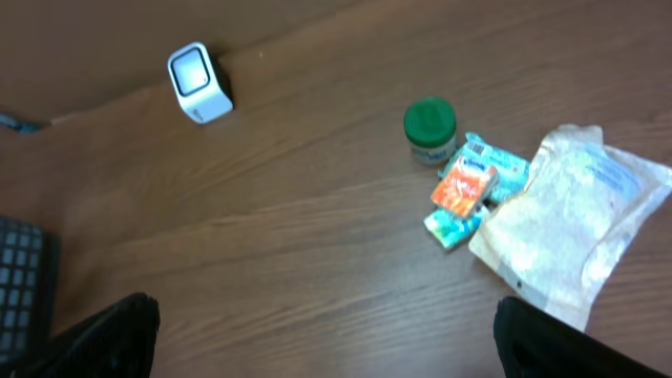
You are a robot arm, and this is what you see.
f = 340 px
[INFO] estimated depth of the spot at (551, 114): 18.5 inches
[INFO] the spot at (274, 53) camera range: 27.4 inches
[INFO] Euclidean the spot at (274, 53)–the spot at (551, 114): 20.1 inches
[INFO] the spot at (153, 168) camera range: 27.8 inches
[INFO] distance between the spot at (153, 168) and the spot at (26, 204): 15.5 inches
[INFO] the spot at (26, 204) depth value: 32.1 inches
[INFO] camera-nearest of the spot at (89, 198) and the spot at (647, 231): the spot at (647, 231)
